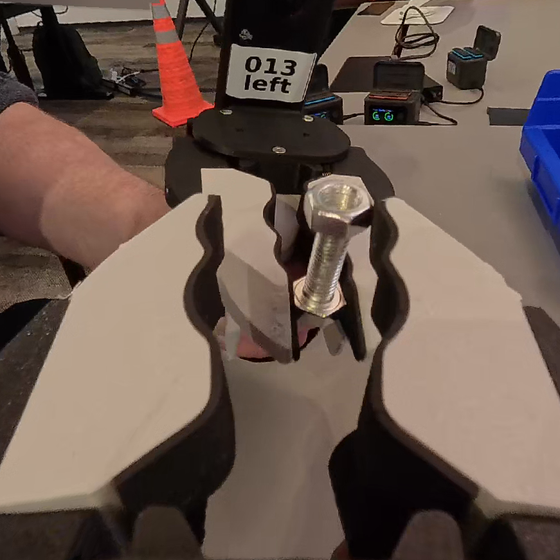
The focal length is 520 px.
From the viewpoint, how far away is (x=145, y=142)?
8.802 ft

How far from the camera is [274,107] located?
0.255 metres

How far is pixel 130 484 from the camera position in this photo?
65 mm

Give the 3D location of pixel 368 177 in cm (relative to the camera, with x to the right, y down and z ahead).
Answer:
(3.8, -4.5, 21.9)

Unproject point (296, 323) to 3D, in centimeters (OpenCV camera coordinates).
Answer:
(0.5, 1.2, 15.3)

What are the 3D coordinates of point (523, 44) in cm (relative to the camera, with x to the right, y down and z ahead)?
(53.2, -51.8, 107.6)

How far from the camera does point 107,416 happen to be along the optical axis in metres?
0.073

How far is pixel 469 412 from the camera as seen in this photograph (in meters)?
0.073

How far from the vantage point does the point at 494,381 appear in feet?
0.254

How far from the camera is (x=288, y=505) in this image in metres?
0.264

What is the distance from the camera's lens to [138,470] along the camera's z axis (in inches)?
2.61

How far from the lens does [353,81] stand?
977mm
